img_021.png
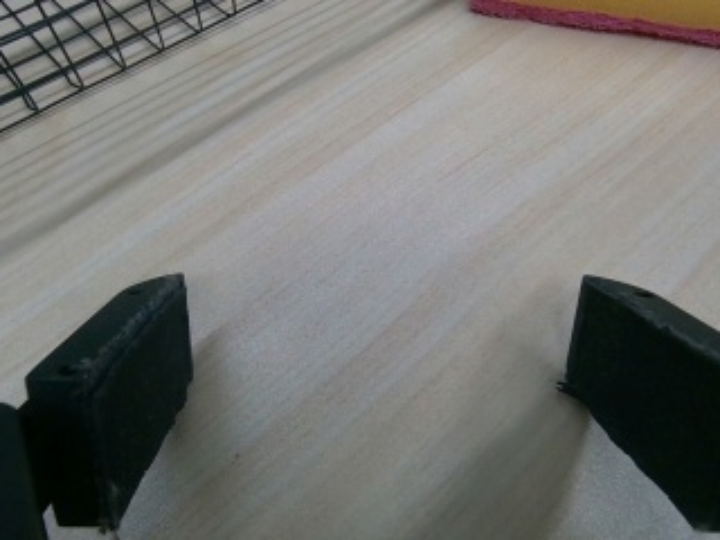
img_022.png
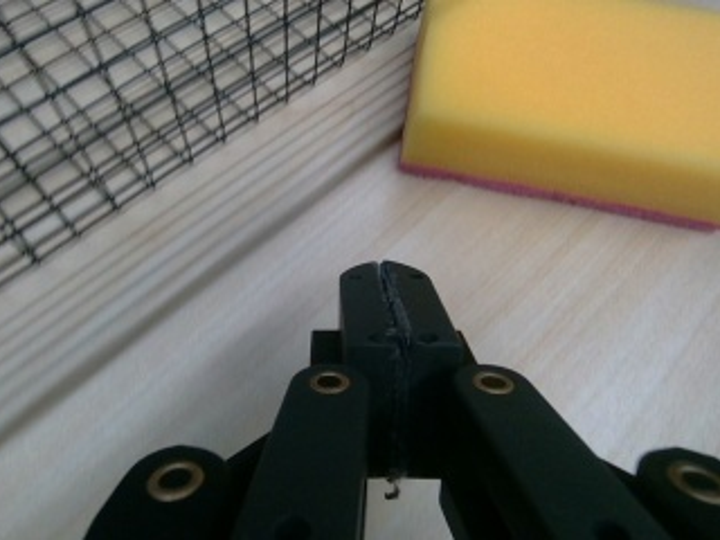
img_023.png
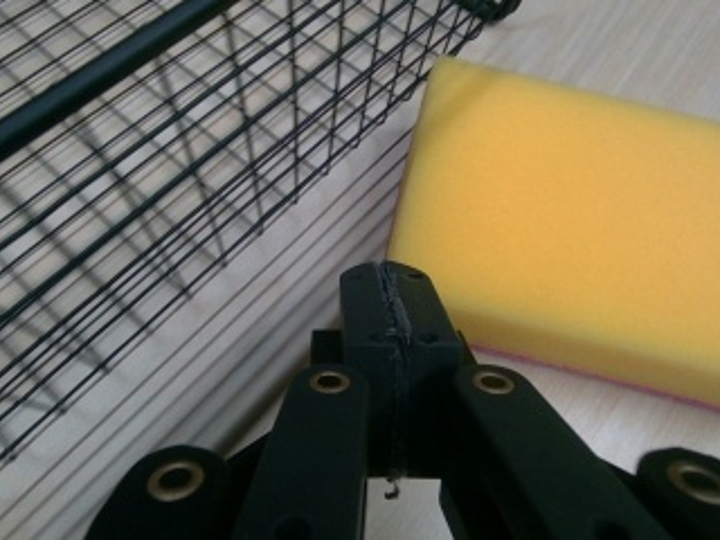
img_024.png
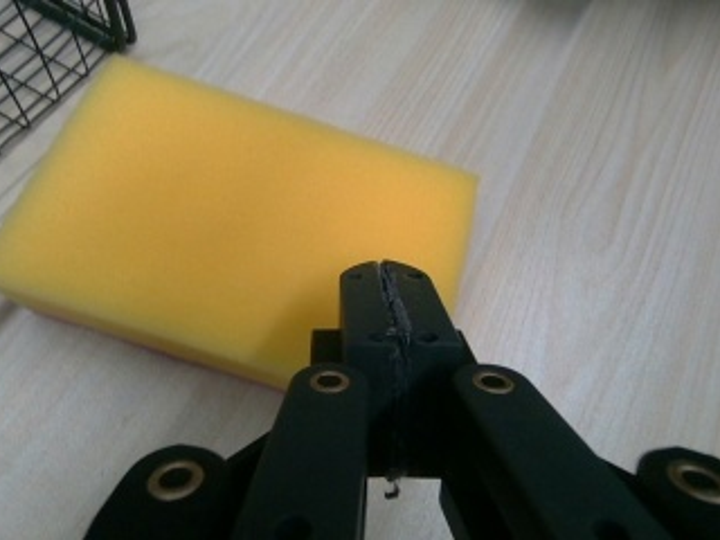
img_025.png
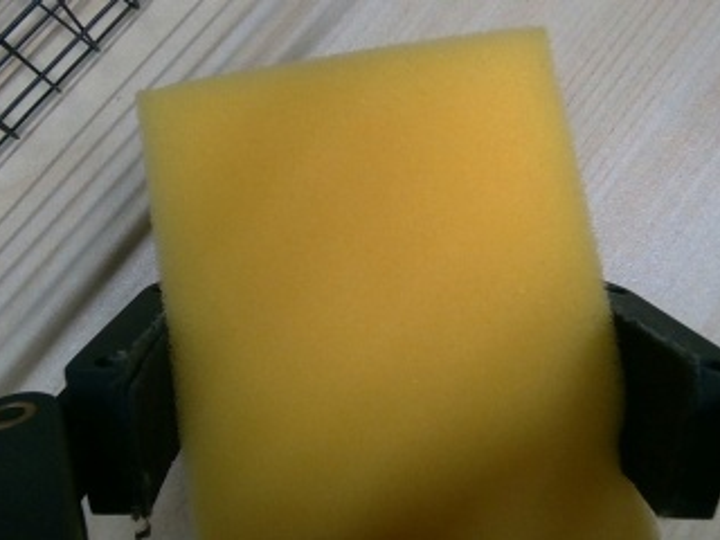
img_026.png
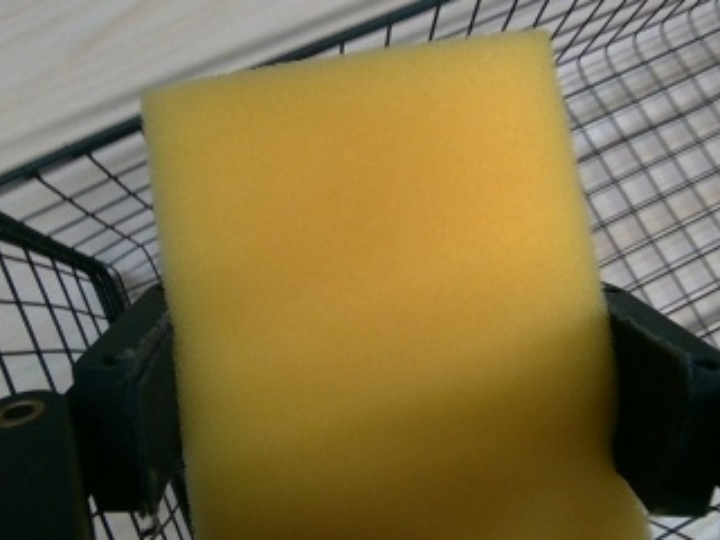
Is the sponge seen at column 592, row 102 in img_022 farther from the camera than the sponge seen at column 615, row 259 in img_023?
yes
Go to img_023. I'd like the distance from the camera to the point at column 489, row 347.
123 millimeters
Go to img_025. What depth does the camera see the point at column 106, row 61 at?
109 millimeters
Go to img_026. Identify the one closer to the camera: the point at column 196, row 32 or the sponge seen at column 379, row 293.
the sponge seen at column 379, row 293
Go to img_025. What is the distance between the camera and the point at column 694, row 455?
68 millimeters
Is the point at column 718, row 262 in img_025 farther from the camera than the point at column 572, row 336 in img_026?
yes
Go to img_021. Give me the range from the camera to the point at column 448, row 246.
121 millimeters
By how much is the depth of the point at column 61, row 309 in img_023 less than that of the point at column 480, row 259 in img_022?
30 millimeters
